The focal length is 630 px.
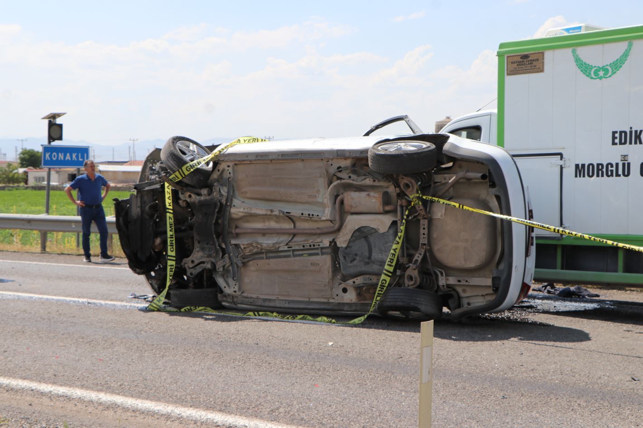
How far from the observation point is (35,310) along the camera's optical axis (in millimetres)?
6980

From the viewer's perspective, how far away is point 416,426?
11.9 ft

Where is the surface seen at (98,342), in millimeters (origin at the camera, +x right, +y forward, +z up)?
(-1969, 5582, -1133)

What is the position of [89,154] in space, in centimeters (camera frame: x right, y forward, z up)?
(-540, 1474, 138)

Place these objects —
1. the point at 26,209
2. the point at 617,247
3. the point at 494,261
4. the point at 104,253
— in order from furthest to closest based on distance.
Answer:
the point at 26,209 > the point at 104,253 > the point at 617,247 > the point at 494,261

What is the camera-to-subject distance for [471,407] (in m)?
3.95

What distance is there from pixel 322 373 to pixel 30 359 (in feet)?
7.90

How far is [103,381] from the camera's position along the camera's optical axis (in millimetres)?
4551

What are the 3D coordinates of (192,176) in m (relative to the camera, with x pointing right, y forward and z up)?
(-1.39, 6.85, 0.41)

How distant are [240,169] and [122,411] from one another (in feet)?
11.0

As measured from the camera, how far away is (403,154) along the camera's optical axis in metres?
5.81

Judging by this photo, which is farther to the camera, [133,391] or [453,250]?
[453,250]

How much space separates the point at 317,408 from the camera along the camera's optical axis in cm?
396

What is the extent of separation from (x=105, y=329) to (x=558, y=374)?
4.07 m

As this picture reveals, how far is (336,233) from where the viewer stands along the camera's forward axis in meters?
6.46

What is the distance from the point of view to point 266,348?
17.5ft

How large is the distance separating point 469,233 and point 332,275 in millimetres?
1449

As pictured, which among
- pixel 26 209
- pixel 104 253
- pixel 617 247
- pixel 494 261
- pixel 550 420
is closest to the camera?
pixel 550 420

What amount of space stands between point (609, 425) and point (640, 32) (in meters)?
4.73

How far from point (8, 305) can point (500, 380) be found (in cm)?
565

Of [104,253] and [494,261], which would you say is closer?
[494,261]

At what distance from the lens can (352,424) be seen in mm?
3699
